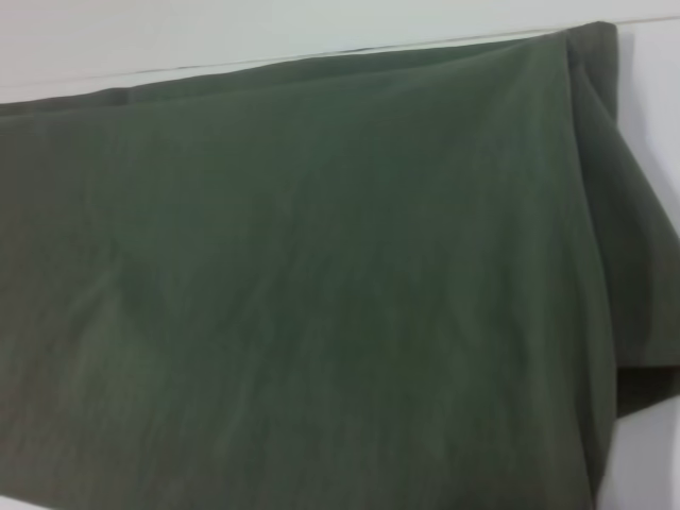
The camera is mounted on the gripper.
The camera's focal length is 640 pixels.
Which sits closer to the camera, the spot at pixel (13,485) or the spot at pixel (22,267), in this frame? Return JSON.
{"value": "spot at pixel (13,485)"}
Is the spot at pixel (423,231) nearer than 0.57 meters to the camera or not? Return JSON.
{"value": true}
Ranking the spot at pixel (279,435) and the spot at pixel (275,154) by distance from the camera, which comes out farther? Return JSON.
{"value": "spot at pixel (275,154)"}
